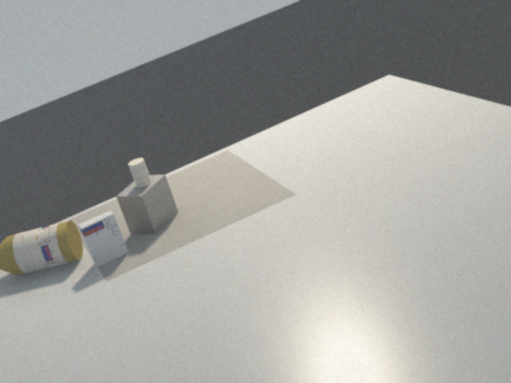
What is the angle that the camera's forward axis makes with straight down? 66°
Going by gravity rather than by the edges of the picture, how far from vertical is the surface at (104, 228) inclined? 0°
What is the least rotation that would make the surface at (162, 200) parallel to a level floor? 90°
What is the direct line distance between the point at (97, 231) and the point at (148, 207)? 8.1cm
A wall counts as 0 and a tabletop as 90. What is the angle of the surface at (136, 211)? 0°
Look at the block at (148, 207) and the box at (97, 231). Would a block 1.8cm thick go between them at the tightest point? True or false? true
